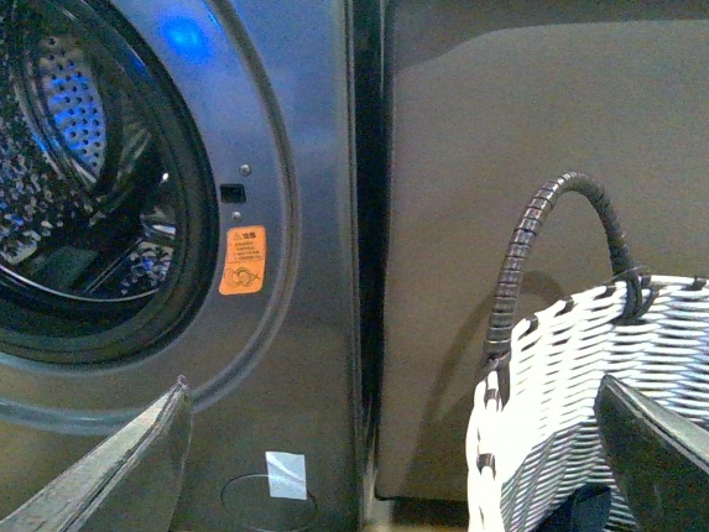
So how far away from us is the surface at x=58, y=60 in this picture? 751 mm.
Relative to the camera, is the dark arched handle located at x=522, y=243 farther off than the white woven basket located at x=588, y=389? No.
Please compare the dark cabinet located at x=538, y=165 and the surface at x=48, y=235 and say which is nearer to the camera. The dark cabinet located at x=538, y=165.
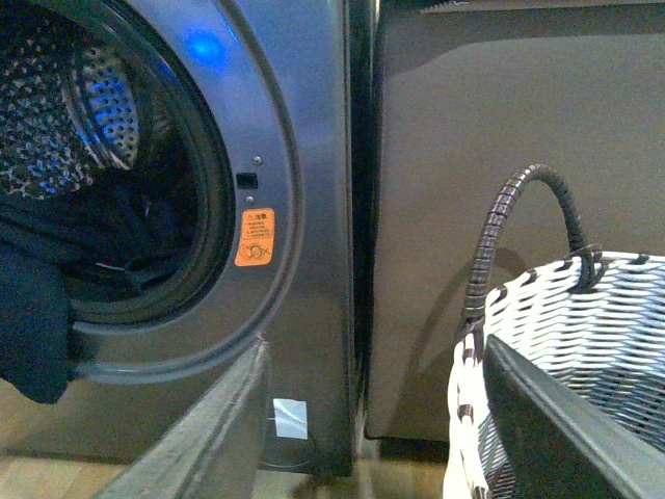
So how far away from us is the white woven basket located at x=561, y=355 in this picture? 362 mm.
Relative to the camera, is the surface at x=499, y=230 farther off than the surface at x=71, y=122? No.
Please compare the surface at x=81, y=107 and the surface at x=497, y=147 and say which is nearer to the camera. The surface at x=497, y=147.
